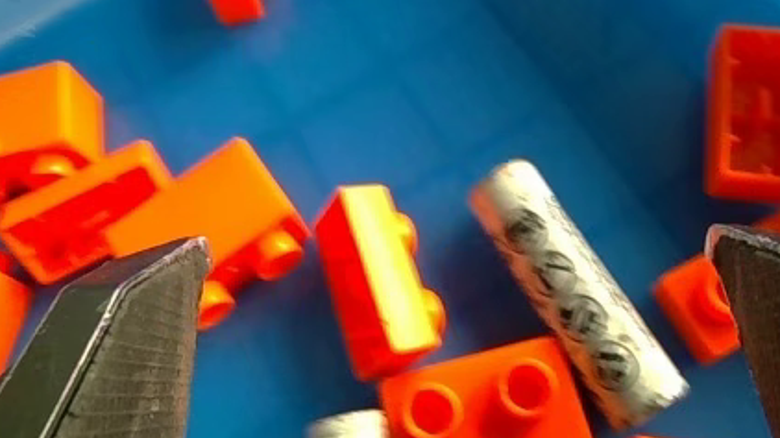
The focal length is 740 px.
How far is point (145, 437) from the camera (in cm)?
7.5
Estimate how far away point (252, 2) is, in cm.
15.9
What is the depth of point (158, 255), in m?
0.08
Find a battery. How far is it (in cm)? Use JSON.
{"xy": [621, 363], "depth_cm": 11.3}
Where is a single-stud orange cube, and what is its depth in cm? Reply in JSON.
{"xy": [2, 135], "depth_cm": 14.2}
